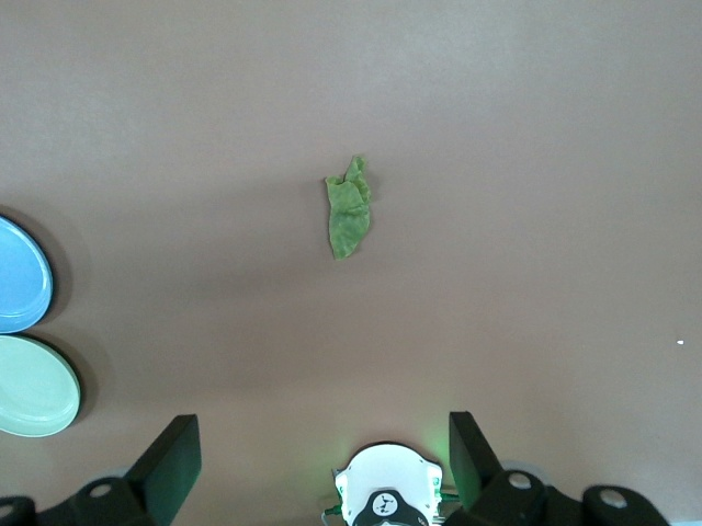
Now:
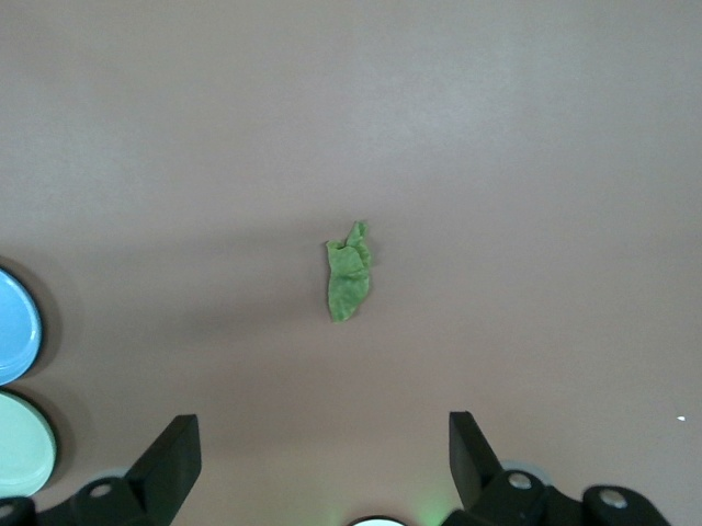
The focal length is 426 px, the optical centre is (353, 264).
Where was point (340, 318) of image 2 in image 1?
[342, 254]
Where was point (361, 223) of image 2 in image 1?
[359, 157]
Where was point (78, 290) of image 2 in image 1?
[83, 237]
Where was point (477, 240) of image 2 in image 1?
[478, 170]
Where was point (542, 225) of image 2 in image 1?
[545, 152]
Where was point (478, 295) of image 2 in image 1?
[480, 227]
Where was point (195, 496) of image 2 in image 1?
[213, 428]
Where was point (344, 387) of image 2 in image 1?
[349, 322]
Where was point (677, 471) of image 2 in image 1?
[673, 392]
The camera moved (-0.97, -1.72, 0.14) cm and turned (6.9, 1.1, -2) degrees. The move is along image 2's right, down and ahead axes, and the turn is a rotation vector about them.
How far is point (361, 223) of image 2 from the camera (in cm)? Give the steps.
In image 1: (359, 157)
Lens distortion: small
Corrected for the turn = (359, 157) rotated by (-6.9, -1.1, 2) degrees = (354, 210)
Shift in y = 210 - 223 = -13 px
Pixels from centre = 210 - 264 = -54 px
Depth = (focal length * move down - pixels from centre * move ahead) / shift = (426 * (-1.72) - (-54) * 0.14) / (-13) = (-732.72 - (-7.56)) / (-13) = -725.16 / (-13) = 55.8 cm
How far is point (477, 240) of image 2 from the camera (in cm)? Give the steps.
In image 1: (478, 170)
Lens distortion: small
Corrected for the turn = (478, 170) rotated by (-6.9, -1.1, 2) degrees = (469, 227)
Shift in y = 227 - 240 = -13 px
Pixels from centre = 227 - 264 = -37 px
Depth = (focal length * move down - pixels from centre * move ahead) / shift = (426 * (-1.72) - (-37) * 0.14) / (-13) = (-732.72 - (-5.18)) / (-13) = -727.54 / (-13) = 56.0 cm
